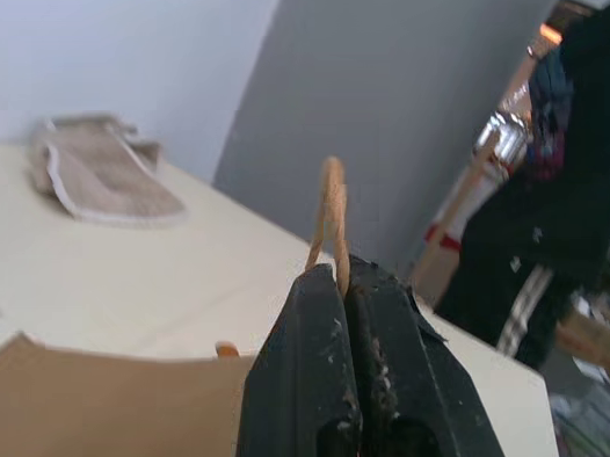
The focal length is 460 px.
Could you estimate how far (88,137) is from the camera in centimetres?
68.5

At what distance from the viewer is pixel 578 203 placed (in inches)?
33.64

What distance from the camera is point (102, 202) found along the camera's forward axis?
0.579 m

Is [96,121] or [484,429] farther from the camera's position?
[96,121]

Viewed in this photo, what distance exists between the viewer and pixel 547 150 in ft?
2.936

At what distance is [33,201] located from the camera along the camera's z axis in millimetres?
520

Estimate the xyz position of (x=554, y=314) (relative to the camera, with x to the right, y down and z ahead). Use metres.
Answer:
(0.489, 0.170, 0.885)

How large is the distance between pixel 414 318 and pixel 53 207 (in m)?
0.554

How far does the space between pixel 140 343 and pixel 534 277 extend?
0.771 meters

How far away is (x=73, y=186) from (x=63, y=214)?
0.067 m

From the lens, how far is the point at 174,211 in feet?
2.136

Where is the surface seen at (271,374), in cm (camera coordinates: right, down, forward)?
(-0.5, 2.0, 6.3)

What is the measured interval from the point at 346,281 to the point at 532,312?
3.066 feet

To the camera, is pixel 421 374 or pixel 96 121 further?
pixel 96 121

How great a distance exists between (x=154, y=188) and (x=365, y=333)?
670 millimetres

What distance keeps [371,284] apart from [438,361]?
17 millimetres

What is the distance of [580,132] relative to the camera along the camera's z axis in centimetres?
86.5

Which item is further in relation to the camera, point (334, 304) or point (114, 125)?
point (114, 125)

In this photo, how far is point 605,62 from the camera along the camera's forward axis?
84.9 centimetres

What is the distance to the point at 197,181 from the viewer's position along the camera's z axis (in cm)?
83.2

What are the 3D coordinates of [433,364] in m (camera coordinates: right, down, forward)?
(0.019, 0.020, 0.066)
